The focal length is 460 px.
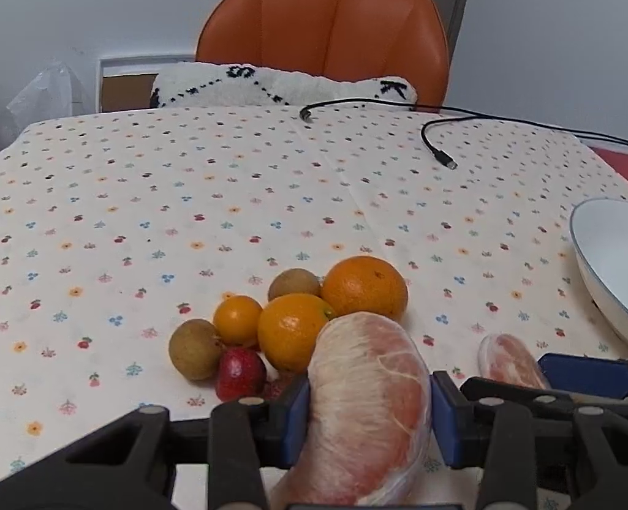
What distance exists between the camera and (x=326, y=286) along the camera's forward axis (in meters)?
0.215

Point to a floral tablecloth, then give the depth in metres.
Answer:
(133, 208), 0.300 metres

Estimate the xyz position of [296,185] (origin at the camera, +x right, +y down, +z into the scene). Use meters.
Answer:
(-0.014, -0.053, 0.346)

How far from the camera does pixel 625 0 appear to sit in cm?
83.9

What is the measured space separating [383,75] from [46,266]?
2.371 ft

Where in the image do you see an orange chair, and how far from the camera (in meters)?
[326, 30], 0.820 meters

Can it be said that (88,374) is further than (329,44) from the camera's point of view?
No

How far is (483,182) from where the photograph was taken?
0.392 meters

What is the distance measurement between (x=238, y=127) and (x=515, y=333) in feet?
1.039

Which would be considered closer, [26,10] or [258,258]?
[258,258]

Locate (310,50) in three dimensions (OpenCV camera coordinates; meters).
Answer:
(-0.016, -0.401, 0.834)

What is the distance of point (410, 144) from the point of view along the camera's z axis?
1.451ft

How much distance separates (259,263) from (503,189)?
0.794 feet

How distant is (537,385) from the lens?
0.181 meters

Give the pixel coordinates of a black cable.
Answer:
[439,153]

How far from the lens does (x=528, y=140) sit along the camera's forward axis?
51.5 centimetres

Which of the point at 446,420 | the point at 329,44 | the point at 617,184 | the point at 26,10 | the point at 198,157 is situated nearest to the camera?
the point at 446,420

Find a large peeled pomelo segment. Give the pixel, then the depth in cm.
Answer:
(369,410), 12.3 cm

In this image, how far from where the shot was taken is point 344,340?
0.481 feet

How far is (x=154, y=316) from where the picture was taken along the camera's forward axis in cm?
22.5
